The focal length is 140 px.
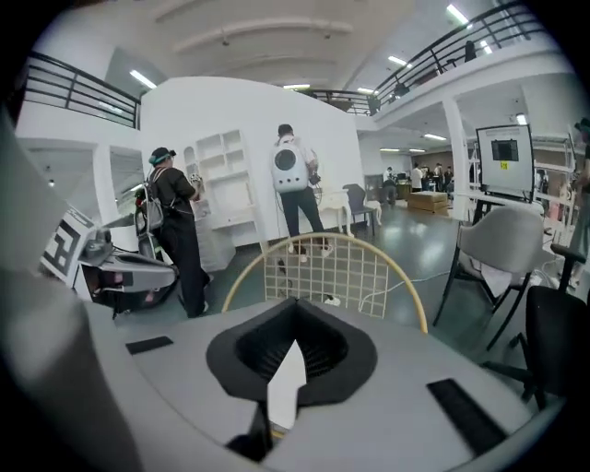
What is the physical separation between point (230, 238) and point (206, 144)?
1.561 m

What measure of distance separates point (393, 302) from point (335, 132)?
2465 millimetres

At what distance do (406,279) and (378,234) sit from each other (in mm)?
2034

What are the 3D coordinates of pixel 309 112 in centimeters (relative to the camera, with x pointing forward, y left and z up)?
(184.6, -19.8, 193.0)

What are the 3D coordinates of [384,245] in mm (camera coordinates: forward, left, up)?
(1668, -1163, -176)

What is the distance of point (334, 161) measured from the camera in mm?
2116

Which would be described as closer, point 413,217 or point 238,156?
point 238,156

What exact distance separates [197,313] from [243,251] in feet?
4.643

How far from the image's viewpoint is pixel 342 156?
2.108 m

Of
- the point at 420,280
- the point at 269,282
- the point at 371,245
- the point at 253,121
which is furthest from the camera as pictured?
the point at 253,121

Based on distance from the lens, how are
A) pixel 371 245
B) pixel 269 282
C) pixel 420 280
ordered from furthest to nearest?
pixel 269 282 → pixel 420 280 → pixel 371 245

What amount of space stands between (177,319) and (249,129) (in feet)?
8.538

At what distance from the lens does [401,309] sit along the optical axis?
787 mm

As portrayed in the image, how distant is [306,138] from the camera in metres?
1.962

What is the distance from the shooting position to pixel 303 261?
169.3 cm

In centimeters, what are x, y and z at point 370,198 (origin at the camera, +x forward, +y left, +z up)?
(483.7, -275.2, 127.3)

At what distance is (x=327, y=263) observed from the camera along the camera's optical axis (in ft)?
5.230

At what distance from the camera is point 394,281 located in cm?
105.4

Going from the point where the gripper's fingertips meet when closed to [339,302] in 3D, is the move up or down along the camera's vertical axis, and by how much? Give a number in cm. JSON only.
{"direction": "down", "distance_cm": 49.9}

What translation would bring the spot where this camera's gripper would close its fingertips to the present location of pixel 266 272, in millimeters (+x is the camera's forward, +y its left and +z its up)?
(1491, 349, -421)

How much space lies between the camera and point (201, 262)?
5.692ft

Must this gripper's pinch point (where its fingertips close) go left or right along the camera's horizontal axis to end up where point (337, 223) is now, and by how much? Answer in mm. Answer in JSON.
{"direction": "right", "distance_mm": 729}

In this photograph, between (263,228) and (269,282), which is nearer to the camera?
(269,282)

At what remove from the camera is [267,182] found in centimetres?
207.7

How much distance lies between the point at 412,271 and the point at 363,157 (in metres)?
4.660

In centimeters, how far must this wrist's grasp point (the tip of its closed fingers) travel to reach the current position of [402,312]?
111.6

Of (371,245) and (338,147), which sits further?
(338,147)
